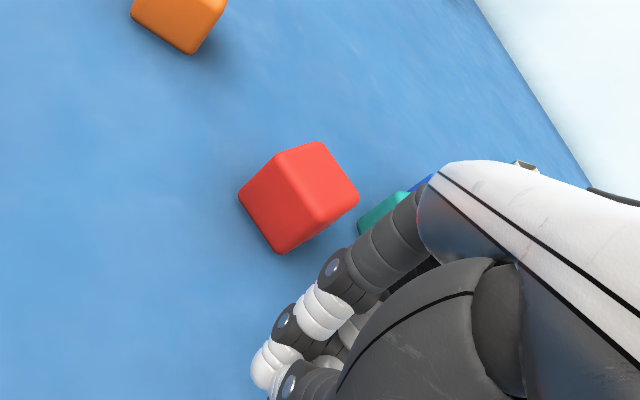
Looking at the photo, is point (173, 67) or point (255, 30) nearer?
point (173, 67)

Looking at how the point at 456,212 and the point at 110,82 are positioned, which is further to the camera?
the point at 110,82

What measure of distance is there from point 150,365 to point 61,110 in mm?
114

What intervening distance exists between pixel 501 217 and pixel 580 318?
0.032 meters

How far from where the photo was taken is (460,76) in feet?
2.016

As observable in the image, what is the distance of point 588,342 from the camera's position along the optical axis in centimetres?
6.1

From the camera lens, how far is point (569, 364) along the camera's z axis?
0.063 m

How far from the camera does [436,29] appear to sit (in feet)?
2.156

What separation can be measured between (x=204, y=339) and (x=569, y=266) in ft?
0.521

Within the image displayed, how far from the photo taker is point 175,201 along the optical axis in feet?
0.742

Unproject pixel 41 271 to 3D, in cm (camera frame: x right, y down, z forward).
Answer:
(-9.6, 2.5, 17.2)

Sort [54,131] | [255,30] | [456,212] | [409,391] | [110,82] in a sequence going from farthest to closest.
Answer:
[255,30] → [110,82] → [54,131] → [456,212] → [409,391]

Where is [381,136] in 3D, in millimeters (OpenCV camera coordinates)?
(48, -50, 392)

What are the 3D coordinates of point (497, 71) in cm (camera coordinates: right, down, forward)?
(26.7, -19.4, 75.1)

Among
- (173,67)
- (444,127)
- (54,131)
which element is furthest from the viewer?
(444,127)

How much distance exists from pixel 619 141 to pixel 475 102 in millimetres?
290

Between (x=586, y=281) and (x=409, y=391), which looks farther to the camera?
(x=409, y=391)

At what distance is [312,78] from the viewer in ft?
1.213

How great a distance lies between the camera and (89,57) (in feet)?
0.783

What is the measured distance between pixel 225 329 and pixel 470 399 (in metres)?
0.142

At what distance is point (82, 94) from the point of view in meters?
0.224

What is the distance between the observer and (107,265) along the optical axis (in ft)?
0.620

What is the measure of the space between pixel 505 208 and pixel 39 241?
6.25 inches
